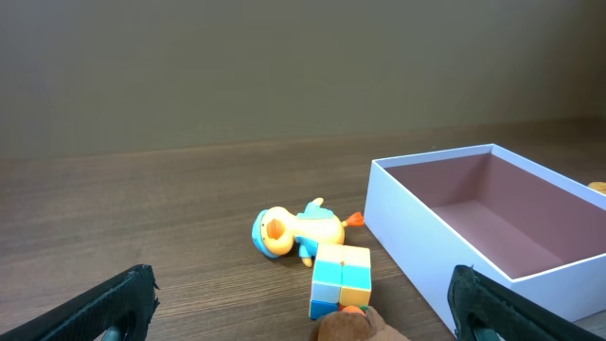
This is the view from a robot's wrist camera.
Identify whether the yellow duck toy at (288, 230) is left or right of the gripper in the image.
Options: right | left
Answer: left
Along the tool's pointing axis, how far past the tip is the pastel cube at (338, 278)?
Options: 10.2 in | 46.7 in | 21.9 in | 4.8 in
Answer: 4.8 in
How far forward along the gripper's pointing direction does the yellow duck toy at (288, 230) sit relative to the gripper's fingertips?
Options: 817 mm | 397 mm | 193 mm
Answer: 193 mm
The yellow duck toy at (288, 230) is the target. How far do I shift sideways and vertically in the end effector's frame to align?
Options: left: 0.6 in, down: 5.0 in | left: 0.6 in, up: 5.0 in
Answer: left: 0.6 in, down: 5.0 in
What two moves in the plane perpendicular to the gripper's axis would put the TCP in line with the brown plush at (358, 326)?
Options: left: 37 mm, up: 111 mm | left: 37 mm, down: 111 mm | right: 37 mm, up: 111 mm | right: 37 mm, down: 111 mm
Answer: right: 37 mm, down: 111 mm
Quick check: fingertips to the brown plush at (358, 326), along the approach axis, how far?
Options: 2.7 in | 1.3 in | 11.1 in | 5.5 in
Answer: 2.7 in
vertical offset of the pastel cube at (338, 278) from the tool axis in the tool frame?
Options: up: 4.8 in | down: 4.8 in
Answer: down: 4.8 in
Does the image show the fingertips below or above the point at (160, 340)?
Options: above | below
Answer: above
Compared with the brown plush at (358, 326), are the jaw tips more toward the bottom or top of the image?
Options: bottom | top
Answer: top
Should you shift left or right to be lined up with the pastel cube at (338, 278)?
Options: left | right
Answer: right
